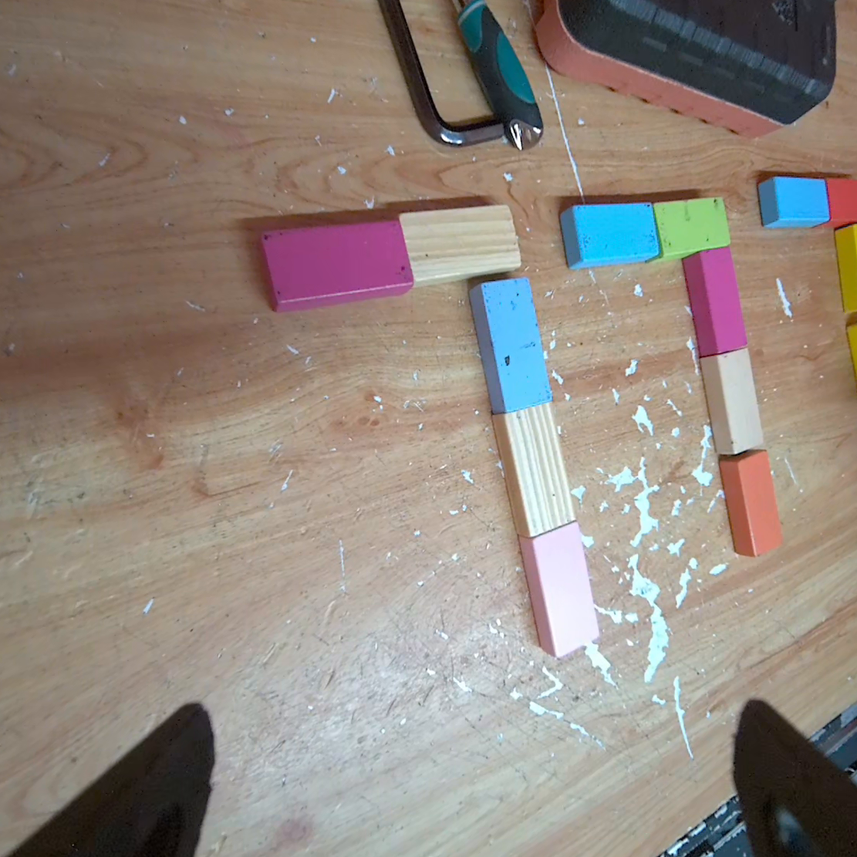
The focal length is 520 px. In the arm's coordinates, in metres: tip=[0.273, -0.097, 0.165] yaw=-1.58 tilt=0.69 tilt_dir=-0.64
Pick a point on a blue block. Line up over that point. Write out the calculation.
Blue block: pixel (508, 336)
Spot straight below the gripper: (323, 581)
Error right in the image ≈ 0.084 m
Error up in the image ≈ 0.108 m
Image right, in the arm's axes = (cos(yaw), sin(yaw)) = (cos(-1.58), sin(-1.58)) = (-0.009, -1.000)
Image up, in the arm's axes = (-sin(yaw), cos(yaw)) = (1.000, -0.009)
Move = error right × image right + error up × image up = 0.084 × (-0.009, -1.000) + 0.108 × (1.000, -0.009) = (0.107, -0.085) m
Goal = tip + move = (0.273, -0.097) + (0.107, -0.085) = (0.380, -0.182) m
Length of the move = √(0.107² + (-0.085)²) = 0.137 m
Lined up to begin with (within 0.02 m)? 0.137 ≥ 0.02, so no
